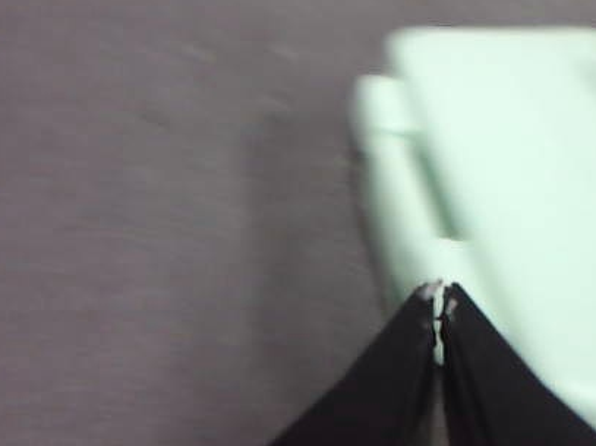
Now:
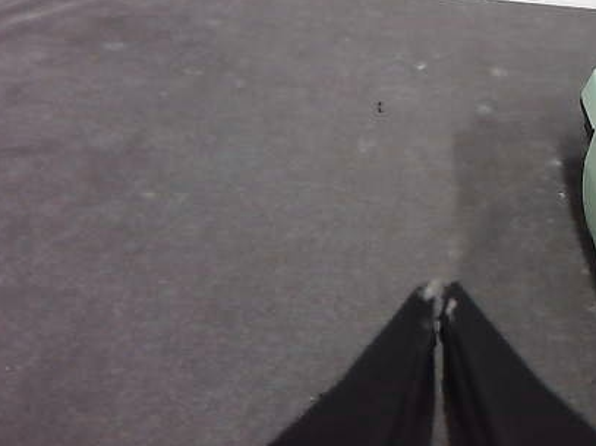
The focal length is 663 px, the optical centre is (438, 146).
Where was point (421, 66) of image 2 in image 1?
[201, 55]
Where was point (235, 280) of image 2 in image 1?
[0, 377]
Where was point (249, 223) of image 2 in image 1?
[11, 300]
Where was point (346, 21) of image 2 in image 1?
out of view
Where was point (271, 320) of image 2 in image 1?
[47, 420]
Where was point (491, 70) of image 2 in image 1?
[279, 52]
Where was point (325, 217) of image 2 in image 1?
[99, 276]
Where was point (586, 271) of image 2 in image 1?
[374, 289]
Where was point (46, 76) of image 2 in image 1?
out of view
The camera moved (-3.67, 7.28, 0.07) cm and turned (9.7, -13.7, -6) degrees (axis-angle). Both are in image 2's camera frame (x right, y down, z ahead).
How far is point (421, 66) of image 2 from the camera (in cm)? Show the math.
Same point in image 1: (201, 55)
Lens distortion: small
Without the rotation = (201, 55) rotated by (-9.7, 13.7, 6) degrees = (375, 155)
Disparity in y = 155 − 66 = 89 px
Pixels from centre = 155 − 146 = 9 px
Depth = (focal length × move down − pixels from centre × move ahead) / disparity = (663 × 7.28 − 9 × 0.07) / 89 = (4826.64 − 0.63) / 89 = 4826.01 / 89 = 54.2 cm
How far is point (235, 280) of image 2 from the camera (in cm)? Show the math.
Same point in image 1: (0, 377)
Lens distortion: small
Without the rotation = (0, 377) rotated by (-9.7, 13.7, 6) degrees = (155, 436)
Disparity in y = 436 − 280 = 156 px
Pixels from centre = 436 − 146 = 290 px
Depth = (focal length × move down − pixels from centre × move ahead) / disparity = (663 × 7.28 − 290 × 0.07) / 156 = (4826.64 − 20.3) / 156 = 4806.34 / 156 = 30.8 cm
